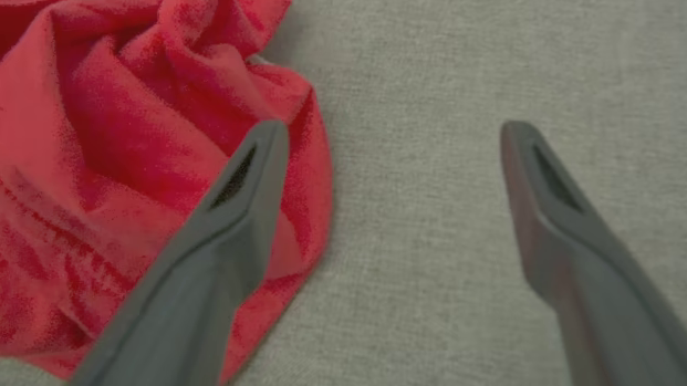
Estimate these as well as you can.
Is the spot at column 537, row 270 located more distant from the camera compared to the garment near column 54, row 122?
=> no
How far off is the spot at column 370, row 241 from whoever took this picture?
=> 0.199 metres
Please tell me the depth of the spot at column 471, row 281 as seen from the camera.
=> 0.189 metres
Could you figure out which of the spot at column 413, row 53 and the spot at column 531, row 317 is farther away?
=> the spot at column 413, row 53
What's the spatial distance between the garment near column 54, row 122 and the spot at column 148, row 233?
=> 0.039 metres
